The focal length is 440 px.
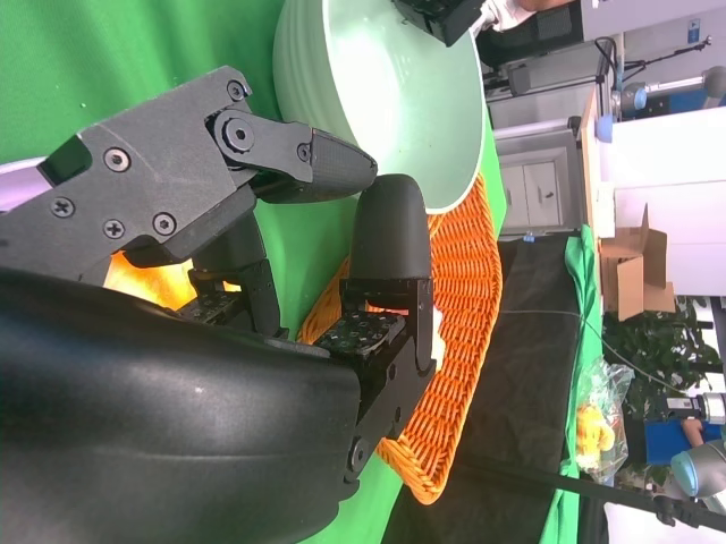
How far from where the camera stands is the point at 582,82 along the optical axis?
7.719 ft

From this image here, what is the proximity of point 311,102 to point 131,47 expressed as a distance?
96 millimetres

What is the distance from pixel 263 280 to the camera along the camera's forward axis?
164 mm

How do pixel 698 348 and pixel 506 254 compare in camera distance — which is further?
pixel 698 348

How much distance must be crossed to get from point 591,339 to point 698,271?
82.42 inches

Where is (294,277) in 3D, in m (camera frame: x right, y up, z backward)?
(-0.055, -0.005, -0.330)

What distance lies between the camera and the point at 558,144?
90.62 inches

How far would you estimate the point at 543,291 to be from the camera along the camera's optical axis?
3.987ft

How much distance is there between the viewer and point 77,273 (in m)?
0.08

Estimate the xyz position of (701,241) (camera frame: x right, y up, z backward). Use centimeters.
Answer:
(194.4, 16.8, -254.5)

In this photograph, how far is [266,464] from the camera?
3.34 inches

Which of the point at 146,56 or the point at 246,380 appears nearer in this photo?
the point at 246,380

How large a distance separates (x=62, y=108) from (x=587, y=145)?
220.7 cm

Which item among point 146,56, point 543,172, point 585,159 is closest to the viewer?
point 146,56

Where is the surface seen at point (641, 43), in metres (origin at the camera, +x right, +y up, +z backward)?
(2.538, 2.115, -4.056)

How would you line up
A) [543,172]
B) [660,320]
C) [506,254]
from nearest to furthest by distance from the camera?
[506,254] < [543,172] < [660,320]

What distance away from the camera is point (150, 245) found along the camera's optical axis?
96 mm

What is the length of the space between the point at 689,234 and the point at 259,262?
3058 mm

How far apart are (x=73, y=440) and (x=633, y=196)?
9.664ft

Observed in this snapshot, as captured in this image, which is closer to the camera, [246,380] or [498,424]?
[246,380]

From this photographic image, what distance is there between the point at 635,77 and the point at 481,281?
4.85 meters

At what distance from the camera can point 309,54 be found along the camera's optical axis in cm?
24.1

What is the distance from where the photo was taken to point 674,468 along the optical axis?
144.6 centimetres
